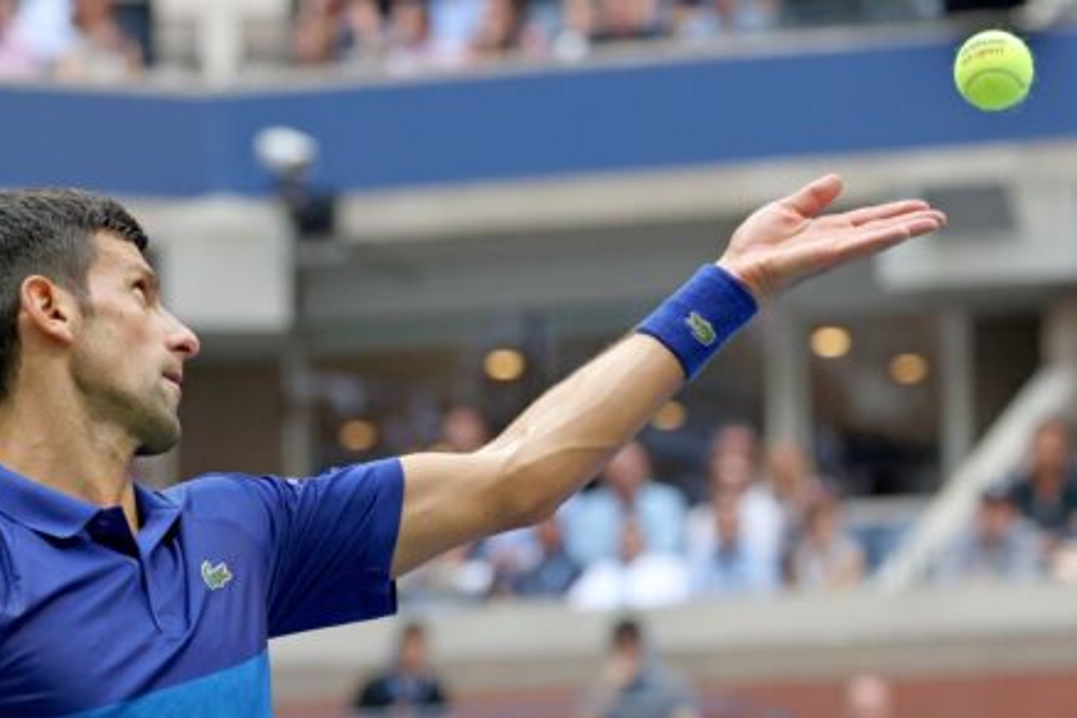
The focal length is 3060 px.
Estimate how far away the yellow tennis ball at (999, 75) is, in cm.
488.7
